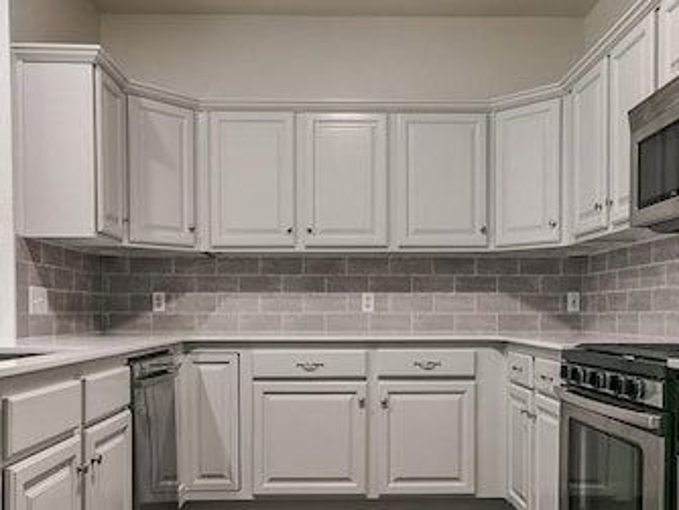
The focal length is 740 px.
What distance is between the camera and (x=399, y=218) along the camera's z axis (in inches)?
159

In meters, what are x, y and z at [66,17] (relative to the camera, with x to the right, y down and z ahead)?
(-1.34, -1.16, 3.85)

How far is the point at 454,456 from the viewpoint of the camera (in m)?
3.66

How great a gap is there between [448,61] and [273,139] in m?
1.13

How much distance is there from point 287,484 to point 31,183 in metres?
1.83

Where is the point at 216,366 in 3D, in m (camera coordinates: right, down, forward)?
(-0.61, 0.57, 3.72)

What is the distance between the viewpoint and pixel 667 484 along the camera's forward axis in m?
1.77

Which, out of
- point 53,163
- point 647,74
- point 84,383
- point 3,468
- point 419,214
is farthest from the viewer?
point 419,214

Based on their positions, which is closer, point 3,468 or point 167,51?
point 3,468

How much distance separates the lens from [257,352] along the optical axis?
12.2ft

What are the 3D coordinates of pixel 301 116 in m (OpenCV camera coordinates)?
(-0.20, -0.73, 4.08)

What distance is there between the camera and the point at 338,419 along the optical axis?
3.68m

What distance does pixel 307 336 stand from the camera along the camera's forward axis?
12.2ft

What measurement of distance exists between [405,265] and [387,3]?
1.44 meters

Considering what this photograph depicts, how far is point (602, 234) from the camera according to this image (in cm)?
319

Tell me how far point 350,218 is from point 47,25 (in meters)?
1.71

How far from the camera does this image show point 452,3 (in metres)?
4.16

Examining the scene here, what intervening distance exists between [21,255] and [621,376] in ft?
8.07

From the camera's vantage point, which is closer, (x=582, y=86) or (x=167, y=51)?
(x=582, y=86)

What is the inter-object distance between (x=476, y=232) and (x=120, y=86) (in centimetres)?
194

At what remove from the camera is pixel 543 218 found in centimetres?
373

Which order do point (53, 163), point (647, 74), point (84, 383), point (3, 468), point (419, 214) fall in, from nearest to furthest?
point (3, 468), point (84, 383), point (647, 74), point (53, 163), point (419, 214)

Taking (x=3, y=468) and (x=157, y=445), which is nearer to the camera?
(x=3, y=468)
